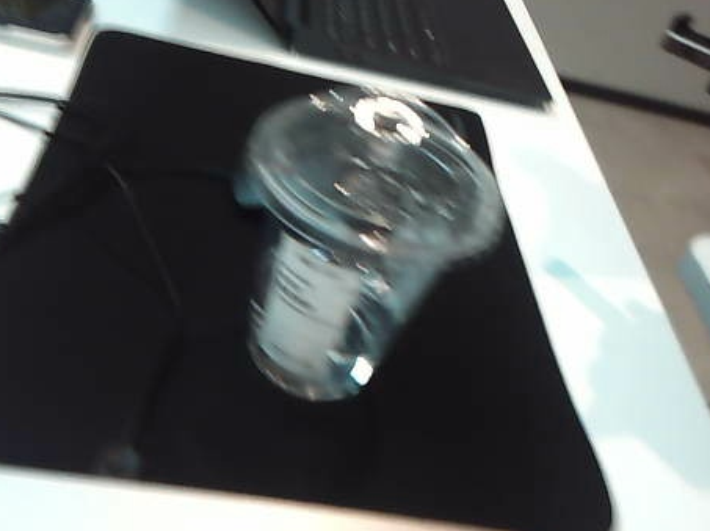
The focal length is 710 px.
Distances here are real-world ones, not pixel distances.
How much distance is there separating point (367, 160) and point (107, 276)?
0.463 feet

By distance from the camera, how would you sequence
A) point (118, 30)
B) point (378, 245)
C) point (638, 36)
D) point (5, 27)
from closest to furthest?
1. point (378, 245)
2. point (5, 27)
3. point (118, 30)
4. point (638, 36)

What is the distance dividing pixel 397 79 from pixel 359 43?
0.041m

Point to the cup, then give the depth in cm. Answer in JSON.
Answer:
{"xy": [358, 245], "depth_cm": 23.2}

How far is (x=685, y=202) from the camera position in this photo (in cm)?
210.9

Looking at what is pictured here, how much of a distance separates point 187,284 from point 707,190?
219.8 centimetres

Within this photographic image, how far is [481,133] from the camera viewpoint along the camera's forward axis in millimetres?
534

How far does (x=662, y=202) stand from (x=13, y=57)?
6.405 ft

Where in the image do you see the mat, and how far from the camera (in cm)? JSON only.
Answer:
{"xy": [44, 310], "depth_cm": 29.8}

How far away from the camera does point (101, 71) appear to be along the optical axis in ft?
1.465

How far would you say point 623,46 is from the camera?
2299 millimetres

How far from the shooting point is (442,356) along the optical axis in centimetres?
34.8

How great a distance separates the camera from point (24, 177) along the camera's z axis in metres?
0.360

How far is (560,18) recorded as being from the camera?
2225 millimetres

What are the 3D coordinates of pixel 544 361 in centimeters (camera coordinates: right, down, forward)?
(9.7, 4.9, 36.8)

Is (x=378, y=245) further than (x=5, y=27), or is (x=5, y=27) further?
(x=5, y=27)

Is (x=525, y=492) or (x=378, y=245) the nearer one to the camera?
(x=378, y=245)

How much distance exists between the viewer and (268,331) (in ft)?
0.950

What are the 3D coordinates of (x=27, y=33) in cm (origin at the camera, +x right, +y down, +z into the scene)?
(-20.7, -14.6, 44.9)
